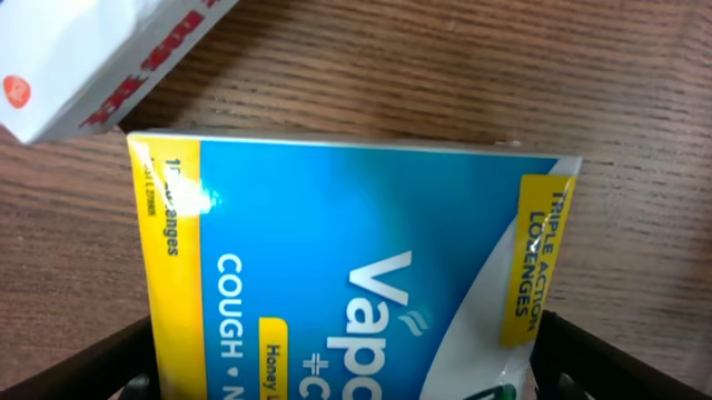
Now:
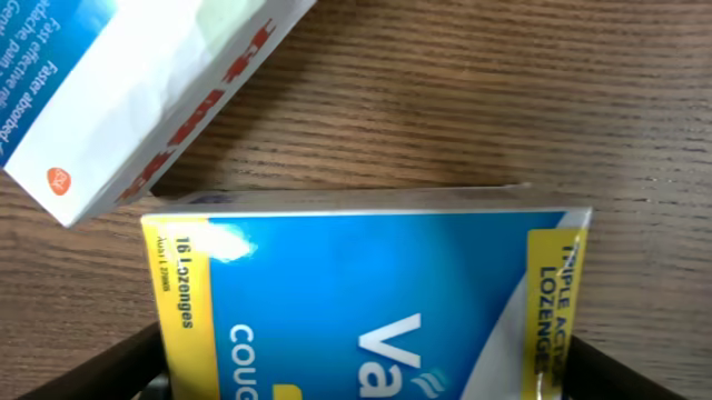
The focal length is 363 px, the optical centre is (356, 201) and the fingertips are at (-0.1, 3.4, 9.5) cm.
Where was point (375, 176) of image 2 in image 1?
[356, 124]
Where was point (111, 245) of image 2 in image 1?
[74, 182]
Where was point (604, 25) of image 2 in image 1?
out of view
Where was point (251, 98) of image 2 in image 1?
[232, 33]
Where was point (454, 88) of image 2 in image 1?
[439, 38]
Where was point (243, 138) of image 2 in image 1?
[221, 75]
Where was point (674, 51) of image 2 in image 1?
[651, 18]
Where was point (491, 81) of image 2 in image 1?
[475, 34]
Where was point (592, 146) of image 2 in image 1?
[567, 107]
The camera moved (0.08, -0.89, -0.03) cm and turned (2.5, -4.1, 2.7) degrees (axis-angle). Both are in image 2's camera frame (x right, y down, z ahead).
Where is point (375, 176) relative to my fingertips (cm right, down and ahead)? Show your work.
In image 1: (356, 124)
Lens distortion: small
Corrected for the turn = (356, 124) rotated by (-2.5, 4.1, -2.7) degrees = (379, 140)
Shift in y = 140 − 176 = -36 px
Pixels from centre = 140 − 201 = -61 px
Depth = (focal length × move down − pixels from centre × move ahead) ÷ shift = (363 × (-0.89) − (-61) × (-0.03)) ÷ (-36) = (-323.07 − 1.83) ÷ (-36) = -324.9 ÷ (-36) = 9.0 cm
Right of the camera = (x − centre x) × depth ÷ focal length = (375 − 356) × 9.0 ÷ 363 = 0.5 cm
Down from the camera = (y − centre y) × depth ÷ focal length = (176 − 201) × 9.0 ÷ 363 = -0.6 cm
Offset = (right, down, depth) − fingertips = (0.5, -0.6, 9.0) − (-0.1, 3.4, 9.5) = (0.6, -4.0, -0.5) cm
Between the fingers? no
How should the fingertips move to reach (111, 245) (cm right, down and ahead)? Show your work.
In image 1: (74, 182)
Lens distortion: small
Corrected for the turn = (74, 182) rotated by (-2.5, 4.1, -2.7) degrees = (113, 210)
Shift in y = 210 − 245 = -35 px
Pixels from centre = 210 − 201 = 9 px
Depth = (focal length × move down − pixels from centre × move ahead) ÷ shift = (363 × (-0.89) − 9 × (-0.03)) ÷ (-35) = (-323.07 − (-0.27)) ÷ (-35) = -322.8 ÷ (-35) = 9.2 cm
Right of the camera = (x − centre x) × depth ÷ focal length = (111 − 356) × 9.2 ÷ 363 = -6.2 cm
Down from the camera = (y − centre y) × depth ÷ focal length = (245 − 201) × 9.2 ÷ 363 = 1.1 cm
Offset = (right, down, depth) − fingertips = (-6.2, 1.1, 9.2) − (-0.1, 3.4, 9.5) = (-6.1, -2.3, -0.3) cm
Between the fingers? no
